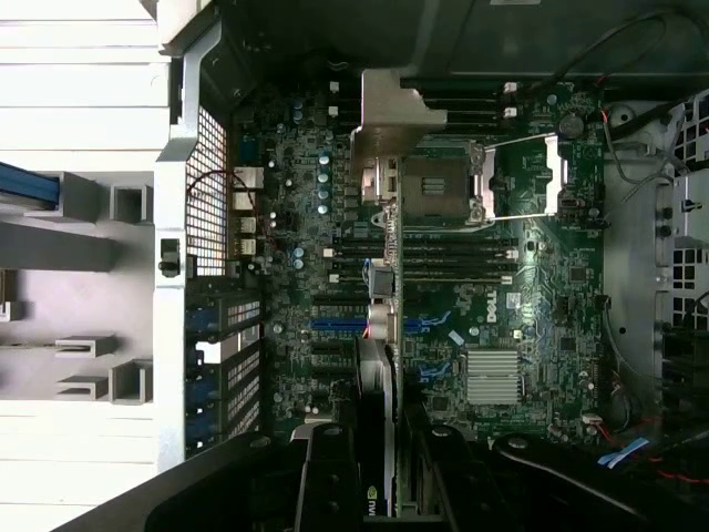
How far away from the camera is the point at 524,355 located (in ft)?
1.197

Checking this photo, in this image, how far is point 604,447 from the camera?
360 mm

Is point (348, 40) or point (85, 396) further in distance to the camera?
point (85, 396)

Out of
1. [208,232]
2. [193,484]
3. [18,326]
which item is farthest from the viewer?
[18,326]

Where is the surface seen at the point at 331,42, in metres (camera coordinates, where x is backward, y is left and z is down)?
(-0.320, 0.016, -0.169)

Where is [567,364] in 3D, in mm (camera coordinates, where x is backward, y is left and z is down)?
(-364, -180, 78)

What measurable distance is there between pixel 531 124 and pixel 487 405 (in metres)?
0.239

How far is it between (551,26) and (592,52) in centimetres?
5.6

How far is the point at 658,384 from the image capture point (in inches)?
14.47

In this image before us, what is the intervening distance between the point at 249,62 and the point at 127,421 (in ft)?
1.063

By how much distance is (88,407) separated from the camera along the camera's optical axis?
0.394 metres

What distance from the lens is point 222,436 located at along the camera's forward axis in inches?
10.53

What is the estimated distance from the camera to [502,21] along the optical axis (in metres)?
0.287

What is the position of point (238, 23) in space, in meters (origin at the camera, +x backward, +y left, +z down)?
(-0.263, 0.070, -0.151)

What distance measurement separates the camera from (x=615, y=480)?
87 mm

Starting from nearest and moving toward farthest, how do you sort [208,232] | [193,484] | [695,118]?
[193,484] < [208,232] < [695,118]

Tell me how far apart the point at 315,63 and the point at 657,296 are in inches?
13.85

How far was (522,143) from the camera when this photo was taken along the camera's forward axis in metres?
0.365

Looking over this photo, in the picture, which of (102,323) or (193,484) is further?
(102,323)

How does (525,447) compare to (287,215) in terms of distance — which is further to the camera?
(287,215)

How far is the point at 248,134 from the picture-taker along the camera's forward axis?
0.368m

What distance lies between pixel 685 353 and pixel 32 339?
537mm

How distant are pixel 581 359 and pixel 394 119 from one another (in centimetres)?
32.4
